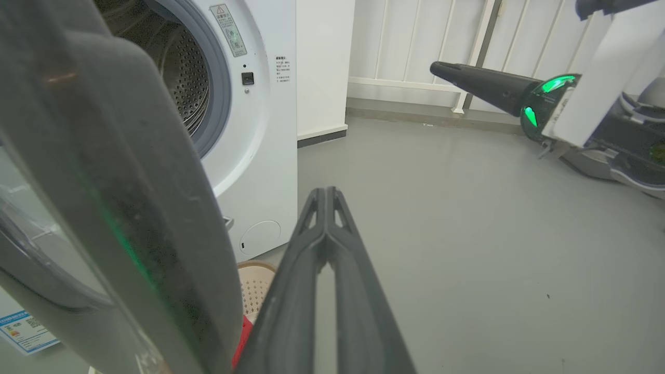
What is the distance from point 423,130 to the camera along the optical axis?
1695 millimetres

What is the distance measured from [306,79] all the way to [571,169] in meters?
1.405

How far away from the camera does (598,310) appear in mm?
616

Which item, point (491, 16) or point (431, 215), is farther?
point (491, 16)

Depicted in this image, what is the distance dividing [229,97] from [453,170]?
1081 mm

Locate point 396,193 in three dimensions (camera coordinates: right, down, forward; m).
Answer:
(0.270, 0.057, 1.040)

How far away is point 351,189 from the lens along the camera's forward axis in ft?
3.415

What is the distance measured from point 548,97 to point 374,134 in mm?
1435

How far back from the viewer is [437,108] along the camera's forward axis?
1883 millimetres

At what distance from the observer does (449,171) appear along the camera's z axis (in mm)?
1209

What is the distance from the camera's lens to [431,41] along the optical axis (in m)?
1.680

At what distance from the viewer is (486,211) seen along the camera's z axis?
0.952 meters

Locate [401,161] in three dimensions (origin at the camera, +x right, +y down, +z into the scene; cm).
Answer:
(35.6, -9.1, 128.0)

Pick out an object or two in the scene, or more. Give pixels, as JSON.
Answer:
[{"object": "door", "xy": [130, 207]}]

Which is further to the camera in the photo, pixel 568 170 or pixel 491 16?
pixel 491 16

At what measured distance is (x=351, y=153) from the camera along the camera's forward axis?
1.321 meters

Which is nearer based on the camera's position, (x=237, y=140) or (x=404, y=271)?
(x=237, y=140)

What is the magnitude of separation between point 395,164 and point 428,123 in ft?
2.458
